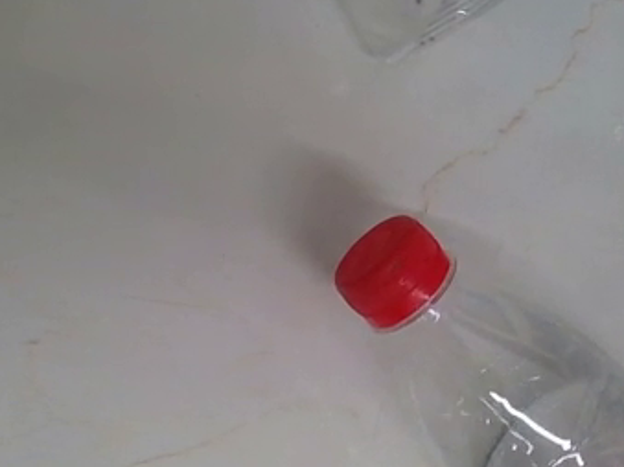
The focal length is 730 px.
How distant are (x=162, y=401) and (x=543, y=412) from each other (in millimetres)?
150

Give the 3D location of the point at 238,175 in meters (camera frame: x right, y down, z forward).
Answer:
(-0.024, -0.018, 0.230)

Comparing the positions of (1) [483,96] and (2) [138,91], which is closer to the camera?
(2) [138,91]

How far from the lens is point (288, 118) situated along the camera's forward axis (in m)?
0.24

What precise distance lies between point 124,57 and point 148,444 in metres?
0.11

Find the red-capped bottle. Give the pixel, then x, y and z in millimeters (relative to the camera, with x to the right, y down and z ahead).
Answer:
(534, 432), at (81, 74, 267)

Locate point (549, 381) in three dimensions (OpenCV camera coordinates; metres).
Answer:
(0.092, 0.058, 0.285)

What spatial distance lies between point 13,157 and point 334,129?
0.11m

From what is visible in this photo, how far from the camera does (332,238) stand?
244mm

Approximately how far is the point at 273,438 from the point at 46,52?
0.439ft

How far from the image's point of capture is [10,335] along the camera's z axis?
0.19m

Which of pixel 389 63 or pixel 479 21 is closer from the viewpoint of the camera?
pixel 389 63

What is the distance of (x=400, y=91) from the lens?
268mm

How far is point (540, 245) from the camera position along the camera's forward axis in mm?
293

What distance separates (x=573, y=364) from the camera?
29.3 cm

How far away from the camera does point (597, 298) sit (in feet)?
1.00

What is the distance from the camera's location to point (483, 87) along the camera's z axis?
28.8 cm

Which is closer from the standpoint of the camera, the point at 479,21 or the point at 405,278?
the point at 405,278
